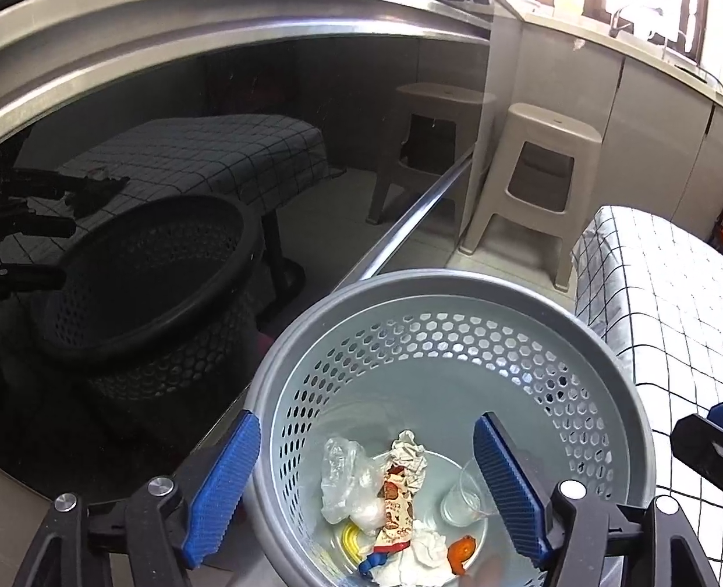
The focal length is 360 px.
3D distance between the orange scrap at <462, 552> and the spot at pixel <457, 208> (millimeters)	696
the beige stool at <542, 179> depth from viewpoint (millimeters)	844
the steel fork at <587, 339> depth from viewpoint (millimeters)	No steel fork in this image.
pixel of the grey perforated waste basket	<443, 307>
